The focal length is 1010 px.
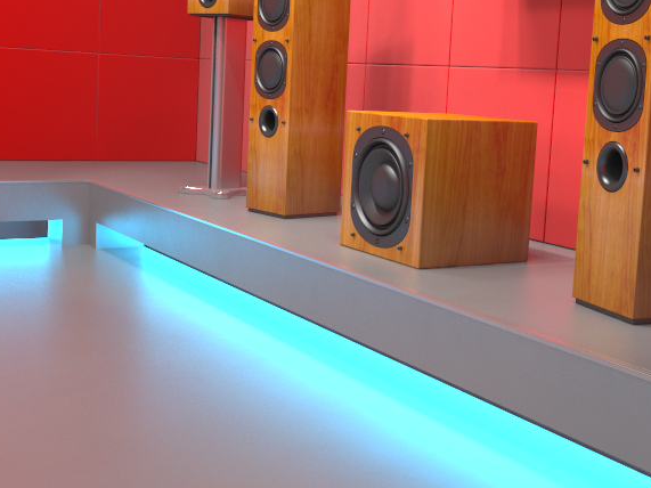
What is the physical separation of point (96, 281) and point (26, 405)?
1.25 metres

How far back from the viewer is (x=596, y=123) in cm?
202

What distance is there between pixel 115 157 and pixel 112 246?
989 mm

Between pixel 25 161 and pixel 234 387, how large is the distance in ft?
8.75

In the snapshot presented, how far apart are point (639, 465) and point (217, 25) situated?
2421 mm

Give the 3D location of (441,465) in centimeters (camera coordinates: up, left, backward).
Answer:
(-40, -21, -186)

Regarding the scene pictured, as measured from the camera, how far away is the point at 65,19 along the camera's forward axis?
4585mm

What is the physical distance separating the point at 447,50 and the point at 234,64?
2.67 ft

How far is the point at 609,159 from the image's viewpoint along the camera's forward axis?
2001 mm

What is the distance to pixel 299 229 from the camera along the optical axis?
2.95m

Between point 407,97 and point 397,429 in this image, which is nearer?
point 397,429

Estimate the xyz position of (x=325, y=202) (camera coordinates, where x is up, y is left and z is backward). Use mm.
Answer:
(134, -1, -3241)

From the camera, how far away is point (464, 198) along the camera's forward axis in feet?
8.02

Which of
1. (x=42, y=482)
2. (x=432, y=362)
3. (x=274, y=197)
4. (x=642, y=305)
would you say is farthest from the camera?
(x=274, y=197)

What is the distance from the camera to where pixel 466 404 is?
2.22 metres

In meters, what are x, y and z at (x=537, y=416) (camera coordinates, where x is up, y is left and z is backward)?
(-0.31, -0.38, -1.81)

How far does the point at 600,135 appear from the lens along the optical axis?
2007 millimetres

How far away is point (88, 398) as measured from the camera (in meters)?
2.15

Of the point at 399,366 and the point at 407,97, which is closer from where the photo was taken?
the point at 399,366

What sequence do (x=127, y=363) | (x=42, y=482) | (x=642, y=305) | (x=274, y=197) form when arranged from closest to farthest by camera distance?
1. (x=42, y=482)
2. (x=642, y=305)
3. (x=127, y=363)
4. (x=274, y=197)

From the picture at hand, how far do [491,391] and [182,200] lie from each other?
182cm

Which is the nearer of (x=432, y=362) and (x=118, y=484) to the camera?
(x=118, y=484)

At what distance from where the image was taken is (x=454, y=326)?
2.01m
